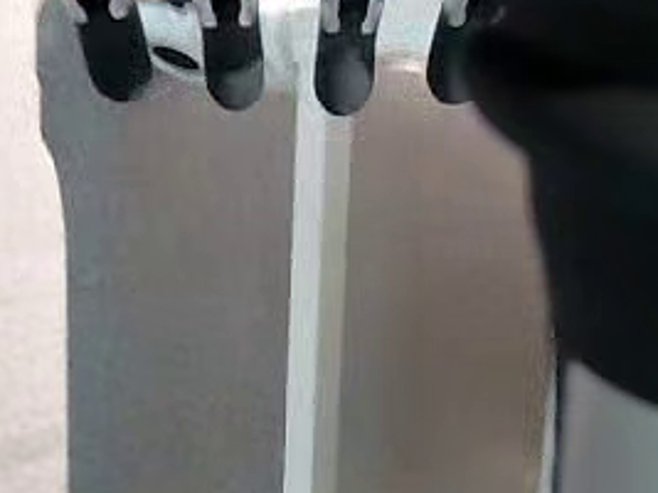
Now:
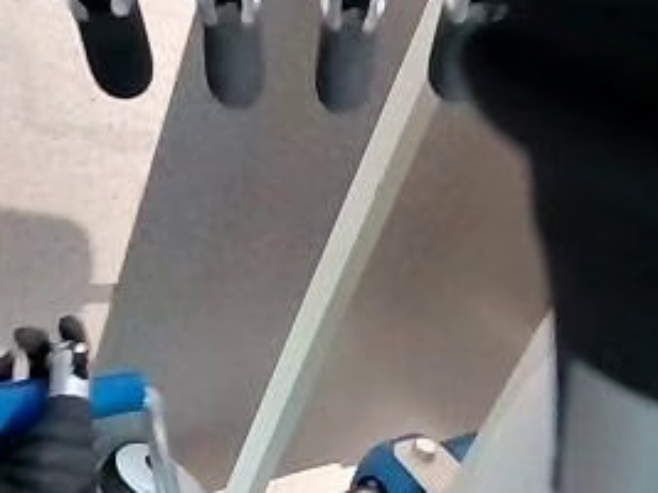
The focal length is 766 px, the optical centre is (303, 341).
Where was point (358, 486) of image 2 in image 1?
out of view
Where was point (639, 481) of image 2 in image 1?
on the gripper
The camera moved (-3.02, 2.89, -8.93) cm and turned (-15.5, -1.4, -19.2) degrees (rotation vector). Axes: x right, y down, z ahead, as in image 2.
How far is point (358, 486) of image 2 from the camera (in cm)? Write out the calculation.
Match in image 1: out of view, so can't triangulate
Estimated depth ≈ 42.4 cm
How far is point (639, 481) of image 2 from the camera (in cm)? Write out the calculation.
Match in image 1: it moves with the camera, so can't triangulate
Estimated depth ≈ 6.8 cm
